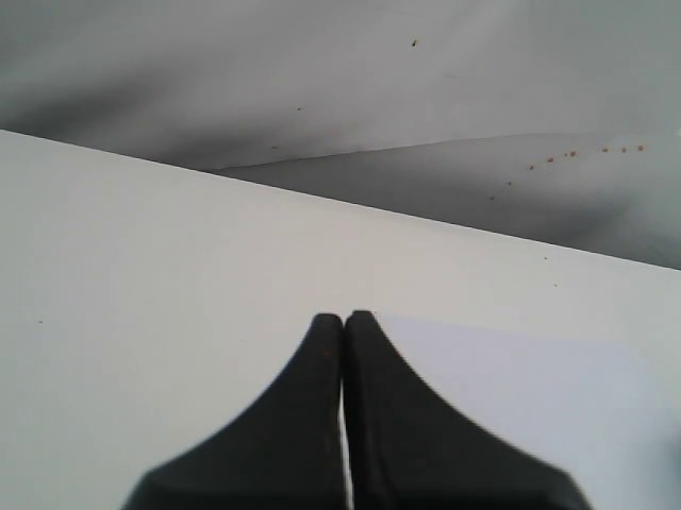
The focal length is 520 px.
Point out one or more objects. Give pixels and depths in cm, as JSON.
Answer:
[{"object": "paper", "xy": [511, 371], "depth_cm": 53.8}]

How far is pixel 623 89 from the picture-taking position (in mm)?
728

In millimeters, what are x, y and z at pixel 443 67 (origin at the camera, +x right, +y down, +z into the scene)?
(142, -223, 714)

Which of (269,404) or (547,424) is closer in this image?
(269,404)

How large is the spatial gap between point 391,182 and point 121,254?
0.45 m

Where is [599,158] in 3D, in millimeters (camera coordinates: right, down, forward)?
(405, -113, 820)

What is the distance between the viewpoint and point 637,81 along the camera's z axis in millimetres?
719

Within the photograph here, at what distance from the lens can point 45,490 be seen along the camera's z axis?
13.61 inches

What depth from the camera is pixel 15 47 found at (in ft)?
2.21

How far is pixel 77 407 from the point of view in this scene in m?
0.39

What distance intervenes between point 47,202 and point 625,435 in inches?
24.60

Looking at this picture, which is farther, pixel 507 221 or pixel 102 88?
pixel 507 221

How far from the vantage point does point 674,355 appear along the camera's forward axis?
24.58 inches

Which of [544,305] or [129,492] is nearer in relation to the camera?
[129,492]

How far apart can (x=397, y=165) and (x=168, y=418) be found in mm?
536

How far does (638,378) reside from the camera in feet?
1.90

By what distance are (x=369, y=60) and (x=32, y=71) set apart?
1.461 feet

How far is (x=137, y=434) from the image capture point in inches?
15.34
